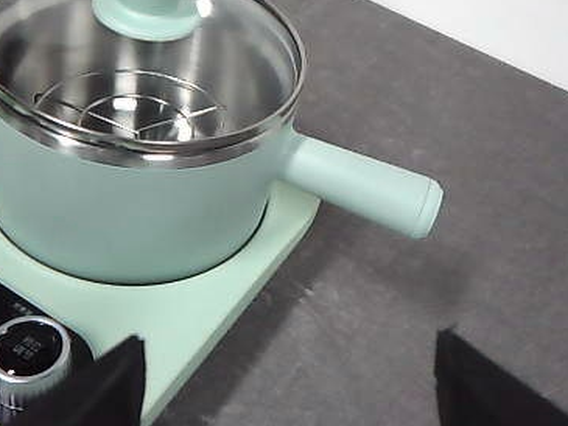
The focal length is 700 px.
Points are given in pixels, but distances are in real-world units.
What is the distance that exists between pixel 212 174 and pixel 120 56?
0.394 feet

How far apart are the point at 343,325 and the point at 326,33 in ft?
1.08

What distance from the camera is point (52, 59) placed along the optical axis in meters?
0.36

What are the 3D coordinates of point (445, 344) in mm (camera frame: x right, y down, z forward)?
(26, 21, 114)

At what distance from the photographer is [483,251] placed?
0.49 metres

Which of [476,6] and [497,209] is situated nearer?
[497,209]

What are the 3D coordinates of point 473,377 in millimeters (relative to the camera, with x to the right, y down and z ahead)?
(28, 24, 103)

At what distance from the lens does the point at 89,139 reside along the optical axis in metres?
0.28

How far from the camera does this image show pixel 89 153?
28.5cm

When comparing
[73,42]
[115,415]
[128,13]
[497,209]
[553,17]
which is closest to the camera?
[115,415]

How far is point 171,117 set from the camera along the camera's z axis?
0.39 m

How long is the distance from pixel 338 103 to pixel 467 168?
11.8cm

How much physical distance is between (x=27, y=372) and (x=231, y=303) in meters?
0.10

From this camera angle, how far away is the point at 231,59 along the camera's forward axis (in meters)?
0.38

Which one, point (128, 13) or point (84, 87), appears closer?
point (128, 13)

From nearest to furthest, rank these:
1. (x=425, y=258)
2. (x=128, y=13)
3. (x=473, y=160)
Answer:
(x=128, y=13) < (x=425, y=258) < (x=473, y=160)

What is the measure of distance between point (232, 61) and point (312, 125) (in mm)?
181

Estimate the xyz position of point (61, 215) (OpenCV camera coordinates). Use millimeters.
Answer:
(-99, 1, 314)

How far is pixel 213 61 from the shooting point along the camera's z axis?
38.6 cm

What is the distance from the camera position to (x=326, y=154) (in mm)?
345

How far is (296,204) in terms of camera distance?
0.41 meters

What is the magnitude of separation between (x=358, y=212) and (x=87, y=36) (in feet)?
0.56

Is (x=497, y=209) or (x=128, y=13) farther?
(x=497, y=209)
